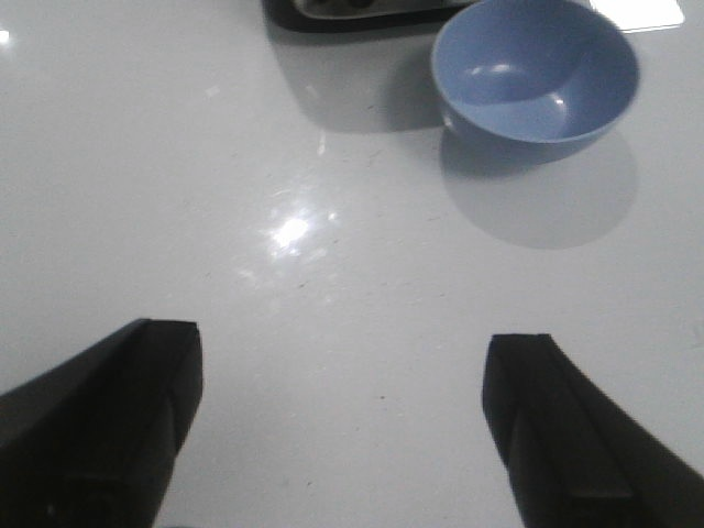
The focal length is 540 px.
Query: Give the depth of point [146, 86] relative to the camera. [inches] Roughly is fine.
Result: 17 inches
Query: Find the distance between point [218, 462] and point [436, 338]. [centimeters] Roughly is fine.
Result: 14 centimeters
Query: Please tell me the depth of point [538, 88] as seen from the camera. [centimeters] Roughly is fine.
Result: 41 centimeters
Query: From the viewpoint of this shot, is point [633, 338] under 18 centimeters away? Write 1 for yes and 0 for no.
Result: 0
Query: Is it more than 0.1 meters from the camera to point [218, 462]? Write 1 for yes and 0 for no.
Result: 1
